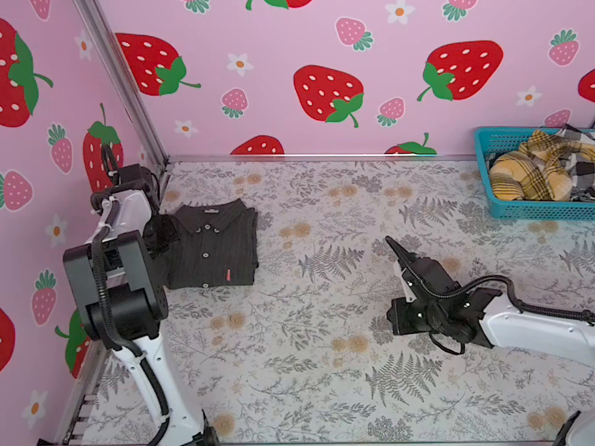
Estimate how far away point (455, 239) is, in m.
1.064
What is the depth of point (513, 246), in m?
1.059
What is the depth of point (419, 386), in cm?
85.1
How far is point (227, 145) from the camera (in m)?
1.250
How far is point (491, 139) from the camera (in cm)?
118.0
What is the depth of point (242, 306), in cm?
95.7
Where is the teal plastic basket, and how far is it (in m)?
(488, 141), 1.175 m
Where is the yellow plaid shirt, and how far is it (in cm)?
(540, 169), 108.0 cm
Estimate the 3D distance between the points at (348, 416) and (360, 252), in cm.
35.9
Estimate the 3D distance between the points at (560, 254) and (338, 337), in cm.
55.9
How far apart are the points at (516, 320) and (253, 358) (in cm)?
53.2
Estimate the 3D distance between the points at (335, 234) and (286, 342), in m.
0.286
